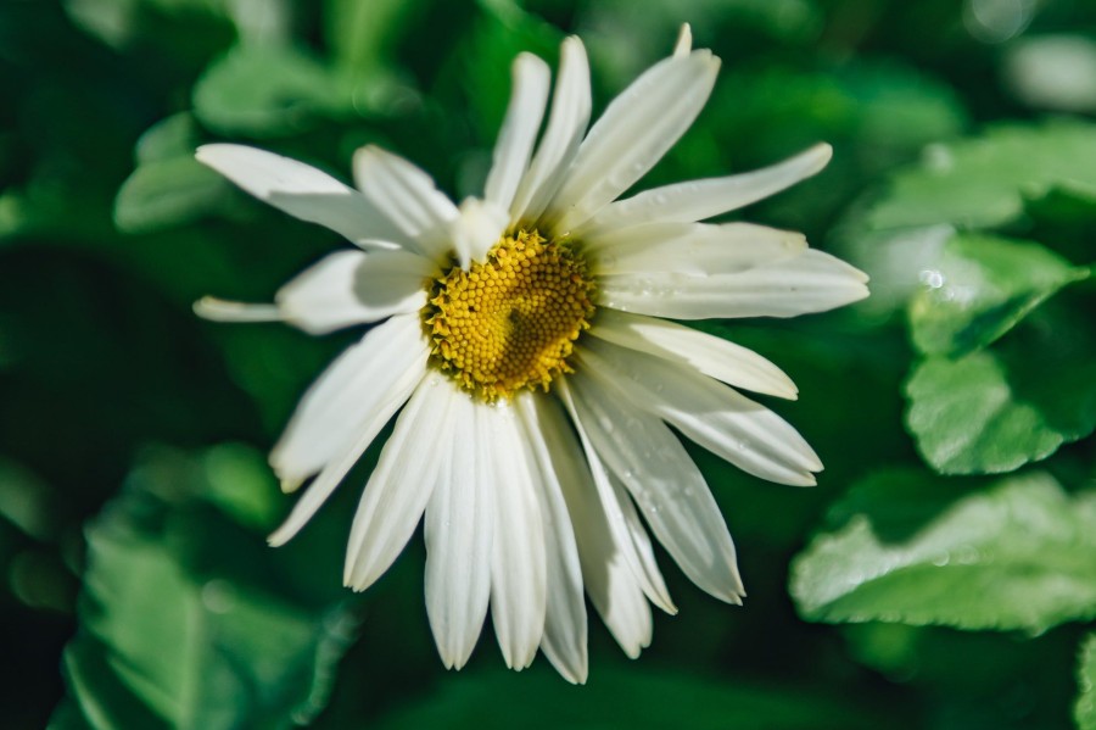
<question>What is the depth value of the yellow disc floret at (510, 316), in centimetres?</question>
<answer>It's 17.4 centimetres away.</answer>
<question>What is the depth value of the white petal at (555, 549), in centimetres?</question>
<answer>It's 17.0 centimetres away.</answer>
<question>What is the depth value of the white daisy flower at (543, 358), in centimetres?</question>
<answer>It's 17.6 centimetres away.</answer>
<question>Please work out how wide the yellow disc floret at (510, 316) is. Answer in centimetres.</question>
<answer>1.8 centimetres or so.</answer>
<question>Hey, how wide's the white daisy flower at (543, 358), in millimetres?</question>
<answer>It measures about 66 millimetres.</answer>
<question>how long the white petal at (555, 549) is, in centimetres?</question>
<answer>Maybe 2.9 centimetres.</answer>
